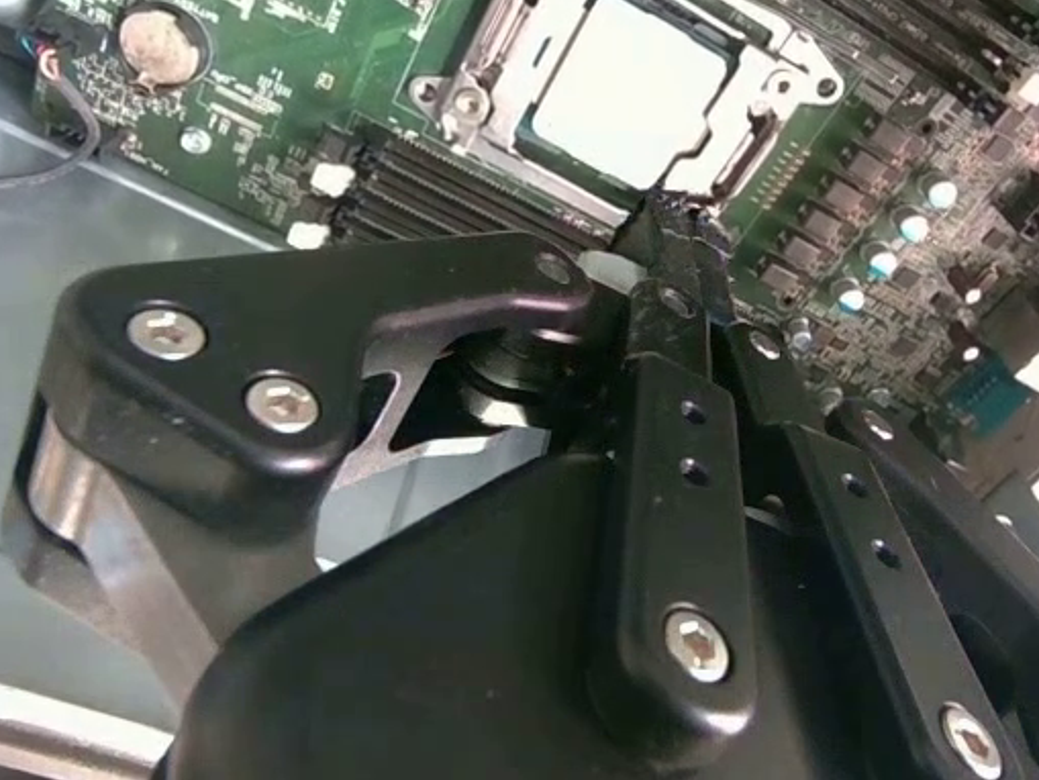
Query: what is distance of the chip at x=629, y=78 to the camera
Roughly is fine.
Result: 21 centimetres
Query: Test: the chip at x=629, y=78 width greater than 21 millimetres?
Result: yes
